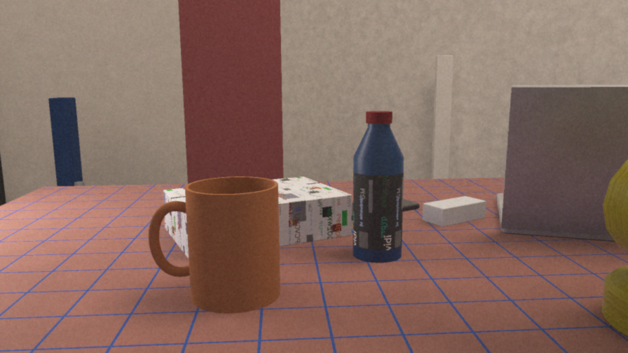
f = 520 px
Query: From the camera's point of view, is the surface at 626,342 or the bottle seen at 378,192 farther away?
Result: bottle seen at 378,192
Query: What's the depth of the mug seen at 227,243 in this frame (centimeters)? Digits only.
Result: 45.7
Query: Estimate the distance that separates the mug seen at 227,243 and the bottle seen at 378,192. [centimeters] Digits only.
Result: 19.7
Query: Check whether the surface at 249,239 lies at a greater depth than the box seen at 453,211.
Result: No
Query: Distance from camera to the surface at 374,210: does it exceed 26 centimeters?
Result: Yes
